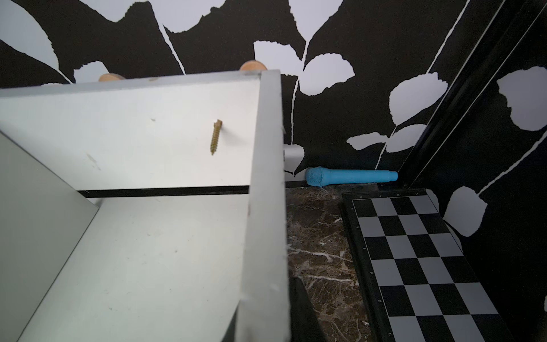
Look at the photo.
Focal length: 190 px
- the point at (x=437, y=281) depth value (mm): 315
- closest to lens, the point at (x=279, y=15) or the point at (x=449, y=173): point at (x=279, y=15)
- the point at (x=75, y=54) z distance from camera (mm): 299
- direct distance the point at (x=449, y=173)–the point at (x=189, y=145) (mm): 495
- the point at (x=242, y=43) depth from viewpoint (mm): 293
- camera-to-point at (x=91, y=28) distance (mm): 273
